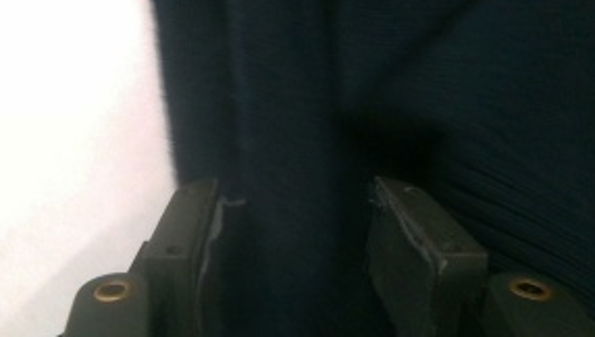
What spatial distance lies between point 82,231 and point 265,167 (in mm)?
58

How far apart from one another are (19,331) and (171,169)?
60 mm

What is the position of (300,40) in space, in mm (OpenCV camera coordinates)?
(0, -37, 132)

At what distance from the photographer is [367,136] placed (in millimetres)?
137

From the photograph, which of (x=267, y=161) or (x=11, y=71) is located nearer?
(x=267, y=161)

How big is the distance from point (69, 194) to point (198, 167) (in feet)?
0.14

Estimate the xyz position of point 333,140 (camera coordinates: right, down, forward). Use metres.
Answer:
(0.010, -0.008, 0.128)

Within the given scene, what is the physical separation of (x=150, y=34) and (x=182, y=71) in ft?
0.12

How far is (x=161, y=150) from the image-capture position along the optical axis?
0.14 meters

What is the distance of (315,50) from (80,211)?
0.276 feet

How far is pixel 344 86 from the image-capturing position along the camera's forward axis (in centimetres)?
13.5

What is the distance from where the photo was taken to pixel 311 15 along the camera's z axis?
136 mm

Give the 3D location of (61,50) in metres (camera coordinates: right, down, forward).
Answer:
(-0.083, -0.041, 0.153)

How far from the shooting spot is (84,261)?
12.2cm

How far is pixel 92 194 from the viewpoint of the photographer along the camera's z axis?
13.1 centimetres

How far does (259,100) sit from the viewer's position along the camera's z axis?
0.12 m

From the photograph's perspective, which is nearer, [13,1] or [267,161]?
[267,161]

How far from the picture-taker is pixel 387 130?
0.447 ft

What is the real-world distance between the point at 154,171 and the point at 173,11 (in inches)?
2.02

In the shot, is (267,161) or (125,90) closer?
(267,161)

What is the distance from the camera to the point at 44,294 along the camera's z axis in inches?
4.60
